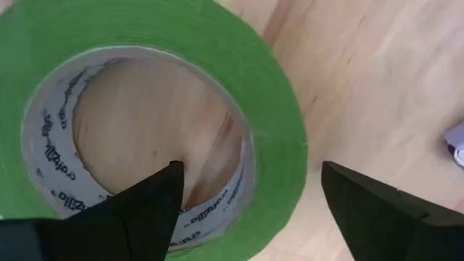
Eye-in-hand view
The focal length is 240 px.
**What's the z-distance of the green tape roll at column 145, row 50 from the camera?**
7.3 cm.

**In the image from the wrist camera, what shift lines the gripper up on the green tape roll at column 145, row 50?**
Adjust 3.8 cm to the left and 5.5 cm up.

